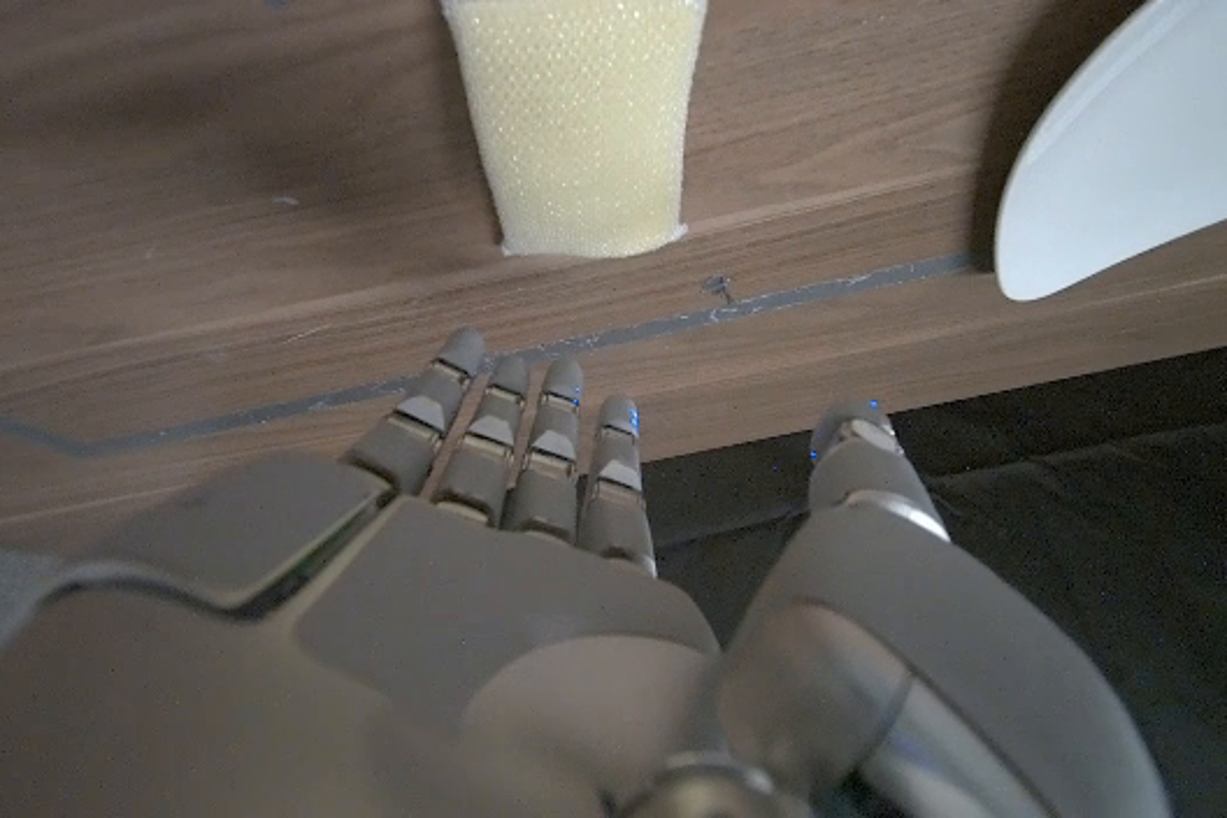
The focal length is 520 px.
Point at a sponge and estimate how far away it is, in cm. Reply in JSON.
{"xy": [577, 117], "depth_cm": 16.3}
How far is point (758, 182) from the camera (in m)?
0.223
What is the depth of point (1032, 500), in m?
0.510
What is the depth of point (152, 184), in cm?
17.4
